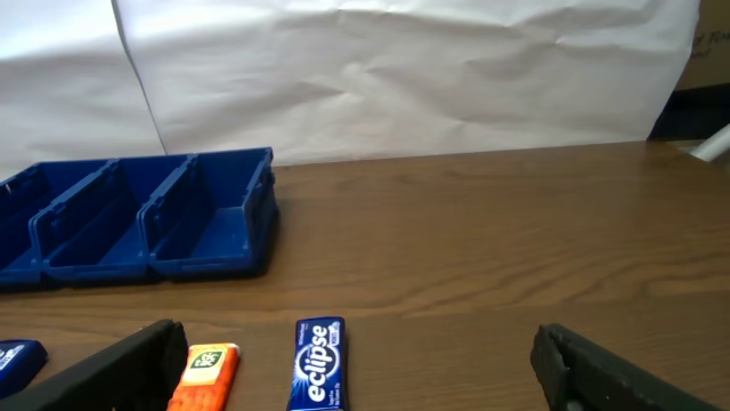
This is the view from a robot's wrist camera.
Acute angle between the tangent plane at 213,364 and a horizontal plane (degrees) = 0
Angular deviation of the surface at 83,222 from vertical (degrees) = 2
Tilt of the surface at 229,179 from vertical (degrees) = 1
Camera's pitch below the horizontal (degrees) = 30
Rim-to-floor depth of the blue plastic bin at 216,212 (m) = 0.080
